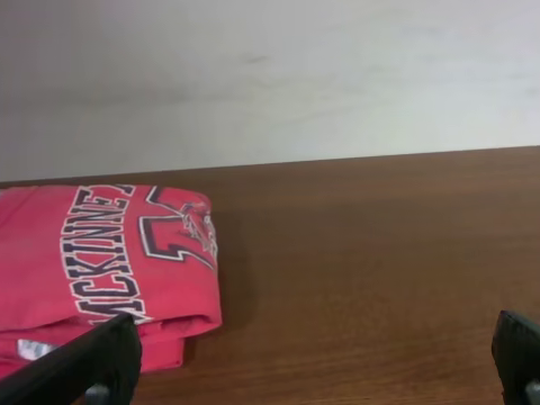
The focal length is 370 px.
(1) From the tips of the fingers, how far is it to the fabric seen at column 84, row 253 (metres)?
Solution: 0.262 metres.
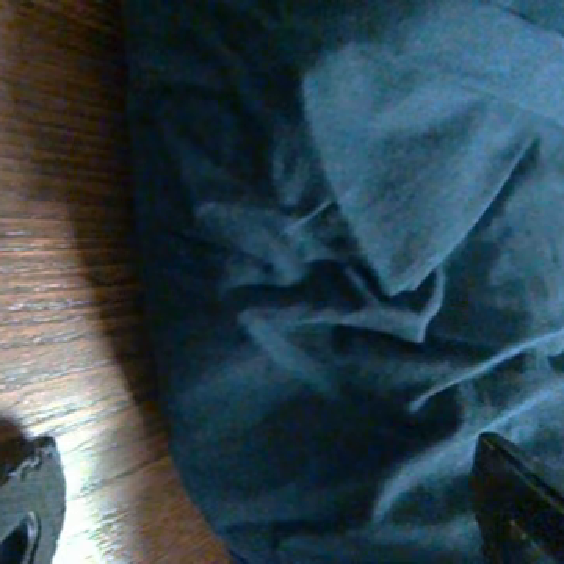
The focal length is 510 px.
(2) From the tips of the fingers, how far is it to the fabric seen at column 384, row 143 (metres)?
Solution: 0.068 metres.
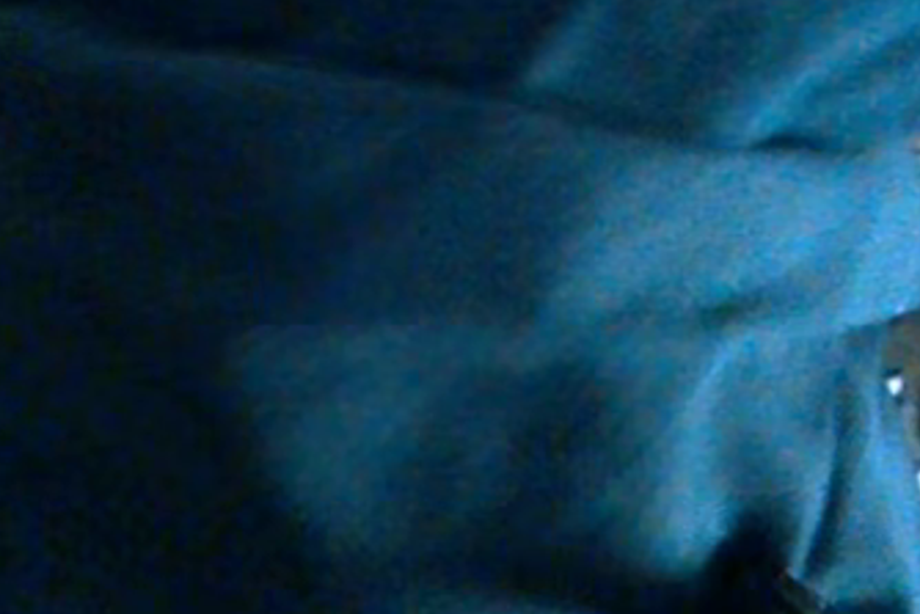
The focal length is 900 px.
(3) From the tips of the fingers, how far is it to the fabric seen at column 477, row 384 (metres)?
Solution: 0.034 metres.
